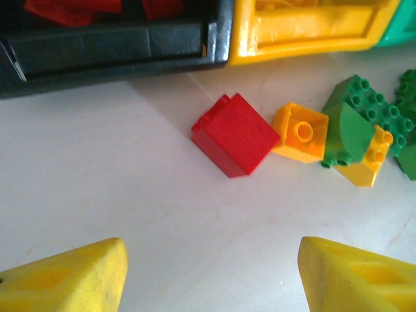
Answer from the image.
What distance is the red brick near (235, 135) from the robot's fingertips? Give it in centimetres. 7.1 cm
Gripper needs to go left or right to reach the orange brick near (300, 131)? right
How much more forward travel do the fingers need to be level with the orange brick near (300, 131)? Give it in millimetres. 92 mm
